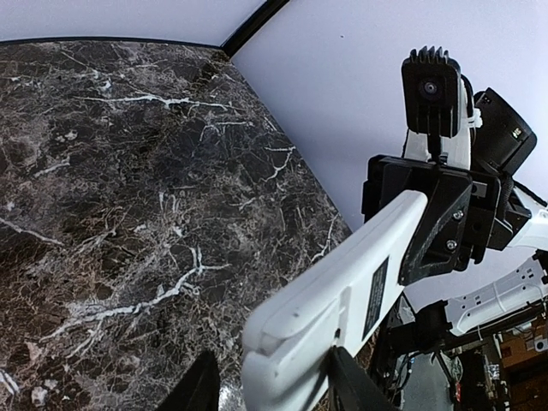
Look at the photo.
For this image, is the remote seen at (x=342, y=291) less than 50 mm away from the camera?
no

Which one is more in the foreground, the spot at (x=411, y=110) or the spot at (x=495, y=109)?
the spot at (x=411, y=110)

How much further away from here is the spot at (x=360, y=132) than the spot at (x=10, y=202)? In mm, please.
439 mm

How far is the remote seen at (x=342, y=291) located from the spot at (x=495, y=109)? In mm, please.
230 mm

How far do you reckon the spot at (x=411, y=110) is from the spot at (x=267, y=233)? In mm, please.
302 mm

Given the spot at (x=267, y=233) and the spot at (x=73, y=352), return the one farther from the camera.
the spot at (x=267, y=233)

Straight-line distance, the spot at (x=10, y=202) to the spot at (x=183, y=160)? In mm, please.
228 mm

